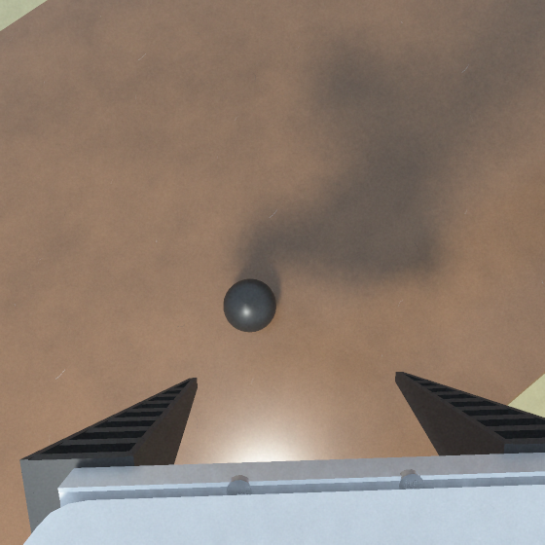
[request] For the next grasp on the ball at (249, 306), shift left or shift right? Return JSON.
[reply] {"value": "left"}
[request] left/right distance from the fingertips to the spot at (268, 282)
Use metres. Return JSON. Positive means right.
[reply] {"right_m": -0.011}
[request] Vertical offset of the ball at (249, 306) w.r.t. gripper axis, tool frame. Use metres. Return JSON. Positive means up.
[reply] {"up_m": 0.013}
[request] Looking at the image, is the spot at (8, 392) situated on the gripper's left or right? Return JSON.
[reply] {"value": "left"}
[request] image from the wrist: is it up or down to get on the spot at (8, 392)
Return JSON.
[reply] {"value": "down"}
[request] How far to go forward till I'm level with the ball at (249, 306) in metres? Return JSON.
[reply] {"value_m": 0.066}
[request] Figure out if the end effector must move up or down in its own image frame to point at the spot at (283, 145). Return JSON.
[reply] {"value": "up"}
